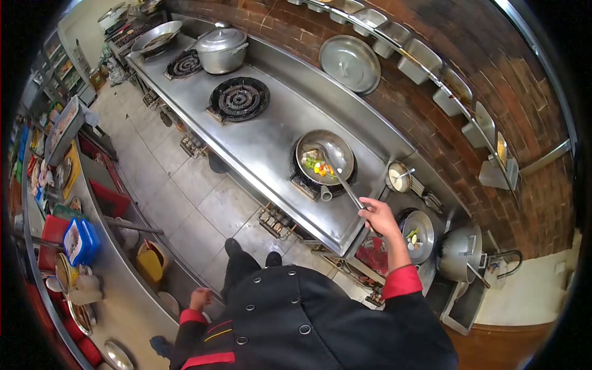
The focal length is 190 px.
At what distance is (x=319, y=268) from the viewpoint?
151.7cm

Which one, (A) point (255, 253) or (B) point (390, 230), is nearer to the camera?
(B) point (390, 230)

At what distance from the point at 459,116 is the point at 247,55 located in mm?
1349

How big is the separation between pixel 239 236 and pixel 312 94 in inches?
45.95

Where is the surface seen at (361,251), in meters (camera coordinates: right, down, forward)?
(0.289, 0.300, 0.804)

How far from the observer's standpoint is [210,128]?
33.80 inches

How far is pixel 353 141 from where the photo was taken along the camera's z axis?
1040mm

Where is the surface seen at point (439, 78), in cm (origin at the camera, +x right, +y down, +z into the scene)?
(44.4, -33.9, 40.1)

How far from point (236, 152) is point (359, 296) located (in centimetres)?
152.7

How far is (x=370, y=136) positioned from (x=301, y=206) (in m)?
0.576

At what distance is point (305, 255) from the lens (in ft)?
4.995

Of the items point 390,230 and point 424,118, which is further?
point 424,118

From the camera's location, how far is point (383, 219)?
48.8cm

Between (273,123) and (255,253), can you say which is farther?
(255,253)

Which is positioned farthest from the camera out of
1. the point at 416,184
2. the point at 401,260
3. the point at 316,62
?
the point at 416,184

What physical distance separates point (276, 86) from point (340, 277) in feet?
5.062

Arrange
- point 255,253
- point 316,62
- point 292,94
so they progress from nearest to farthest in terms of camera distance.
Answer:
point 316,62
point 292,94
point 255,253

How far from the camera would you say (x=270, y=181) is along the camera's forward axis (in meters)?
0.845

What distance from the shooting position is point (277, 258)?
144.7cm

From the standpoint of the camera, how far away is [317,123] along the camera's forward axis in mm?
1072

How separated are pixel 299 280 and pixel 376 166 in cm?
81.2

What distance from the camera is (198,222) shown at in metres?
1.373

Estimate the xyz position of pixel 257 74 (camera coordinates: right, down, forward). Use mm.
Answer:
(-267, -723, 1066)
